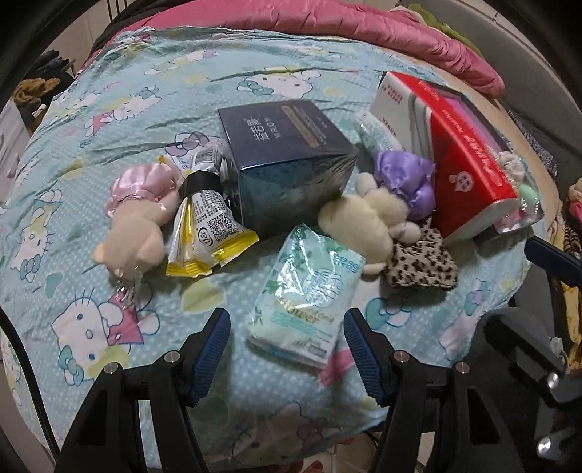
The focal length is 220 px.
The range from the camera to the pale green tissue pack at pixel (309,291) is 0.126 metres.
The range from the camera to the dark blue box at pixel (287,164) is 0.108 metres.
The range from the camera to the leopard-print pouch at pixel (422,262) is 0.140 metres.
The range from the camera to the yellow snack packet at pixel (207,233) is 0.130 metres.
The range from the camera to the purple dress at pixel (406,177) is 0.137 metres.
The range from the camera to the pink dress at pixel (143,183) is 0.132 metres.
